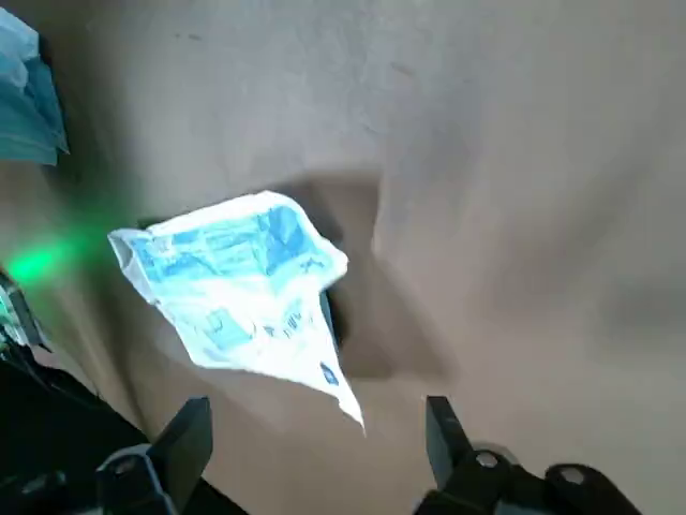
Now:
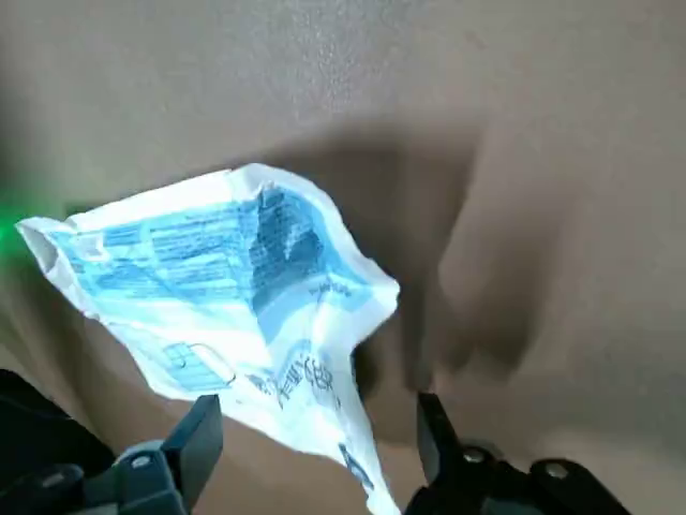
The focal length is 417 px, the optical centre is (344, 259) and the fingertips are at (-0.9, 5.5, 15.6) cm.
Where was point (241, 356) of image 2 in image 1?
[260, 312]
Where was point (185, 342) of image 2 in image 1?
[223, 307]
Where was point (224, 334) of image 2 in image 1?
[249, 297]
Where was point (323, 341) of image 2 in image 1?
[309, 298]
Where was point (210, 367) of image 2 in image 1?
[239, 324]
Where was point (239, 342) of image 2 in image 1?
[259, 302]
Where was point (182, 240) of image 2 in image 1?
[225, 238]
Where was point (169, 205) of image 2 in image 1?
[217, 216]
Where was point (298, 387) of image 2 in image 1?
[296, 331]
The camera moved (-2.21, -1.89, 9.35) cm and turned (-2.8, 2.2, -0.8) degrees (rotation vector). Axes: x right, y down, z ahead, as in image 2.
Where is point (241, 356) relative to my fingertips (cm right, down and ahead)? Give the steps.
Same point in image 1: (260, 312)
Lens distortion: small
Corrected for the turn = (260, 312) rotated by (2.8, -2.2, 0.8) degrees = (243, 290)
Disparity in y = 290 − 356 = -66 px
Pixels from centre = 290 − 259 = 31 px
Depth = (focal length × move down − pixels from centre × move ahead) / disparity = (417 × (-1.89) − 31 × 9.35) / (-66) = (-788.13 − 289.85) / (-66) = -1077.98 / (-66) = 16.3 cm
Right of the camera = (x − centre x) × depth / focal length = (241 − 344) × 16.3 / 417 = -4.0 cm
Down from the camera = (y − centre y) × depth / focal length = (356 − 259) × 16.3 / 417 = 3.8 cm
Offset = (right, down, depth) − fingertips = (-4.0, 3.8, 16.3) − (-0.9, 5.5, 15.6) = (-3.1, -1.7, 0.7) cm
Would the fingertips close on that exact spot? maybe
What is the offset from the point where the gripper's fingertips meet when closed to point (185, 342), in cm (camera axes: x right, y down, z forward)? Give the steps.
Same point in image 1: (223, 307)
Lens distortion: small
Corrected for the turn = (223, 307) rotated by (2.8, -2.2, 0.8) degrees = (205, 285)
Disparity in y = 285 − 342 = -57 px
Pixels from centre = 285 − 259 = 26 px
Depth = (focal length × move down − pixels from centre × move ahead) / disparity = (417 × (-1.89) − 26 × 9.35) / (-57) = (-788.13 − 243.1) / (-57) = -1031.23 / (-57) = 18.1 cm
Right of the camera = (x − centre x) × depth / focal length = (185 − 344) × 18.1 / 417 = -6.9 cm
Down from the camera = (y − centre y) × depth / focal length = (342 − 259) × 18.1 / 417 = 3.6 cm
Offset = (right, down, depth) − fingertips = (-6.9, 3.6, 18.1) − (-0.9, 5.5, 15.6) = (-6.0, -1.9, 2.5) cm
Would the fingertips close on that exact spot? no
